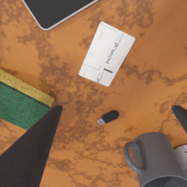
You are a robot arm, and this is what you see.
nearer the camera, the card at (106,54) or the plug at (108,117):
The card.
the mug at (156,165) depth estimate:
0.24 m.
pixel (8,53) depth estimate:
0.22 m.
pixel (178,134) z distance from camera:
0.30 m.
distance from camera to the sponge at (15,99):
0.23 m.
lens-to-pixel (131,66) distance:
0.22 m.
